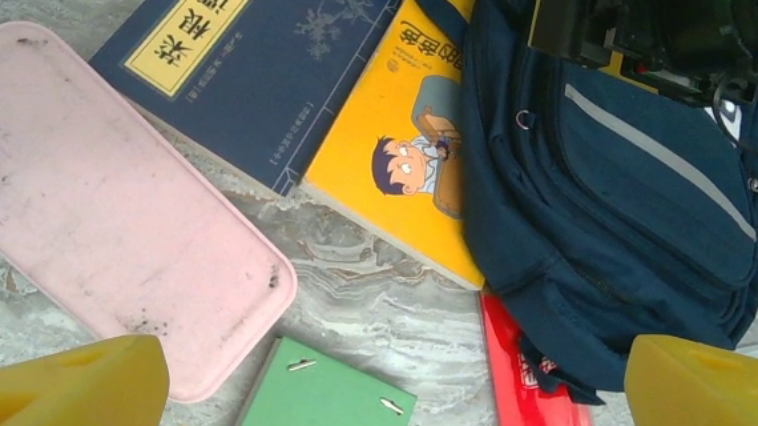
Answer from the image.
Q: Consider two statements: the navy book at <246, 51> is to the right of the yellow book at <386, 167>, and the navy book at <246, 51> is to the left of the yellow book at <386, 167>. Which statement holds, the first claim or the second claim?
A: the second claim
Q: If a wiper moved rightward across the whole photo, which would it pass later, the yellow book at <386, 167> or the navy book at <246, 51>?
A: the yellow book
